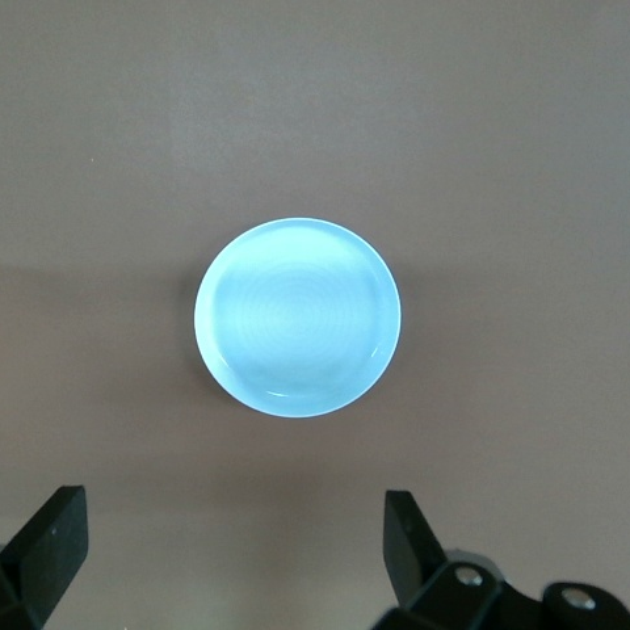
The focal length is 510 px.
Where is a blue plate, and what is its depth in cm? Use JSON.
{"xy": [298, 311], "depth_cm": 46.7}
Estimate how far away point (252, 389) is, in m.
0.480
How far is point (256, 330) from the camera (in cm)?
47.1
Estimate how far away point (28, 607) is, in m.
0.115
